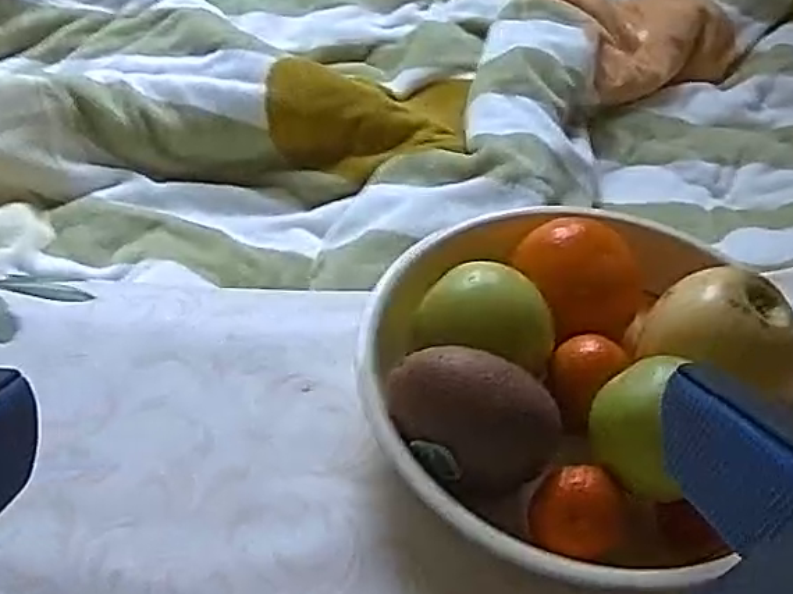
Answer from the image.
So the gripper opens to 120 millimeters. Is the kiwi too wide for it?
Answer: no
With respect to the image's vertical axis, is the bowl at (388,324) displaced down or up from the kiwi?
Answer: up
How far should the bowl at (388,324) move left/right, up/down and forward/back, in the camera's frame, to reach where the green fruit at (482,305) is?
Answer: right: 34 millimeters, up: 10 millimeters and back: 18 millimeters
